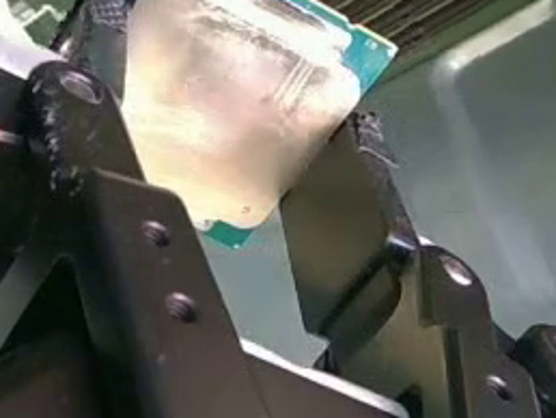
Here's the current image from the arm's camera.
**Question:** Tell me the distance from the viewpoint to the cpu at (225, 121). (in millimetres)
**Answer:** about 148 mm

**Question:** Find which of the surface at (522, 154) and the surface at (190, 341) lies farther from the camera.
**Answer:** the surface at (522, 154)

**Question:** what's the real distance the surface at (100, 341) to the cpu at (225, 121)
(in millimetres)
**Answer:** about 77 mm

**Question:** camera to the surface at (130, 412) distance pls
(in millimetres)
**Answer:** about 69 mm

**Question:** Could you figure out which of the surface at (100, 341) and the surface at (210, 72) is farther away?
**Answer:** the surface at (210, 72)

